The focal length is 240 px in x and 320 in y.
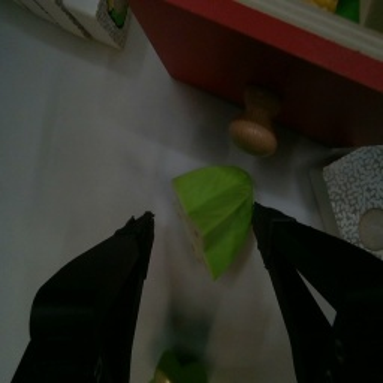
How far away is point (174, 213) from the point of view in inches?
6.38

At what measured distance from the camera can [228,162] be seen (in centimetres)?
15.7

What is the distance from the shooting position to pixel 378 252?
0.134 metres

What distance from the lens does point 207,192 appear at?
0.133 meters

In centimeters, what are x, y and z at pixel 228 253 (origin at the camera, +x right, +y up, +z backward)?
(2.1, -2.6, -13.4)

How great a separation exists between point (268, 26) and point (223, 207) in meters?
0.074

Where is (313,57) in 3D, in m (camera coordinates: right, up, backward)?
(0.036, 0.030, -0.069)

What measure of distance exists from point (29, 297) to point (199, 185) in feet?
0.504

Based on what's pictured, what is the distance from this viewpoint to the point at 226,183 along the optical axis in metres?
0.136

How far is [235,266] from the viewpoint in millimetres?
158

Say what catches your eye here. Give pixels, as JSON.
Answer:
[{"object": "red box", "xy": [255, 60]}]

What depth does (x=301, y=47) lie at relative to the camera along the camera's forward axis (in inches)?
2.73

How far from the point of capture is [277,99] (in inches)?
4.17
